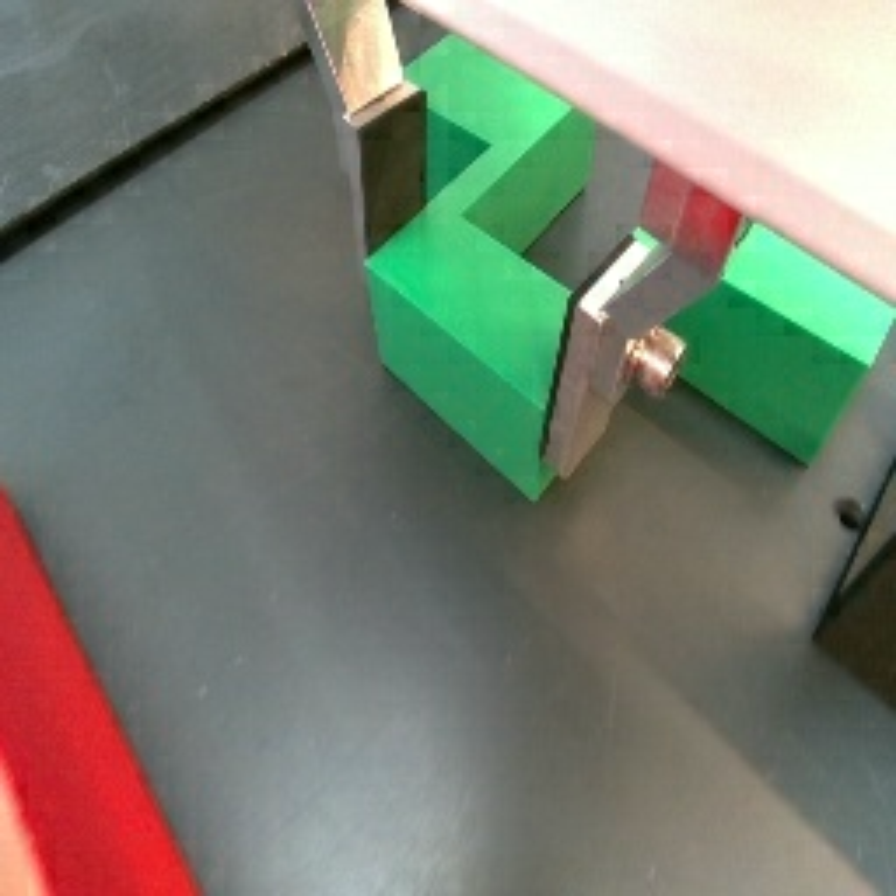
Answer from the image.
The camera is 4.9 inches above the table.
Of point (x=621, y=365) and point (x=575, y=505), point (x=575, y=505) is lower.
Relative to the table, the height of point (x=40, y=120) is 0.9 inches.
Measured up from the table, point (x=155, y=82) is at 0.7 inches.
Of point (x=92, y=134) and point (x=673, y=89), point (x=92, y=134) is lower.
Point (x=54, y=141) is 0.7 inches above the table.
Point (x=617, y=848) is 0.0 inches above the table.
